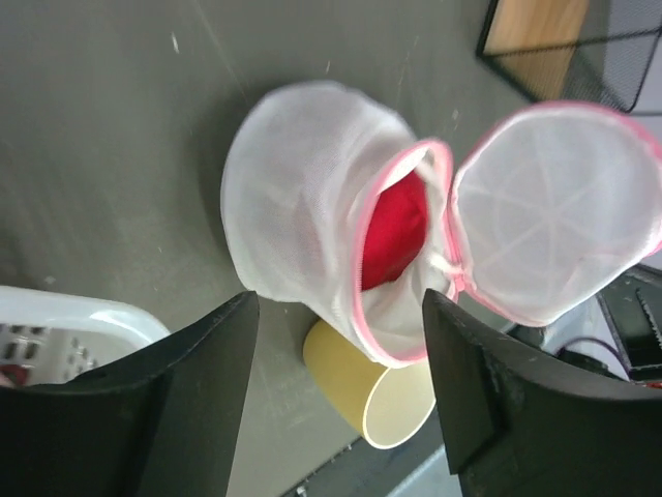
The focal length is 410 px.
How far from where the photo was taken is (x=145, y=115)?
0.245 m

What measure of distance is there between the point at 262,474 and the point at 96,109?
335 mm

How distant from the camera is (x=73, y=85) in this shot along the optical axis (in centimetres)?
22.1

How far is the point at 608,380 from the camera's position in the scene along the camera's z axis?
69mm

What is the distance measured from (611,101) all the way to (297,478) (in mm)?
506

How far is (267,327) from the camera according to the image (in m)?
0.339

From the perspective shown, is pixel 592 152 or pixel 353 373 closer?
pixel 592 152

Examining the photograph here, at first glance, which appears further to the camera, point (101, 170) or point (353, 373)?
point (353, 373)

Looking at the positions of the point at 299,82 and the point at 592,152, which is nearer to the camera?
the point at 592,152

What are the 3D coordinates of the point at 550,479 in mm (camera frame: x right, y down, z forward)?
(34, 37, 64)

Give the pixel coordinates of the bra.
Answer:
[399,234]

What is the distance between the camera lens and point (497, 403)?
3.10 inches

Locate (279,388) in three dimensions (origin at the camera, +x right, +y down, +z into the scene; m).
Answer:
(-0.051, 0.126, 0.364)

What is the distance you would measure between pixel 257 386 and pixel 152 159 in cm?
20.4

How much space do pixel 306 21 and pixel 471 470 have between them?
0.298 metres

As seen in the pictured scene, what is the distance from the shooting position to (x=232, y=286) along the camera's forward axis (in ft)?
1.016

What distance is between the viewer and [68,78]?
21.9 centimetres

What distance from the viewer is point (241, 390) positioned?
126 mm
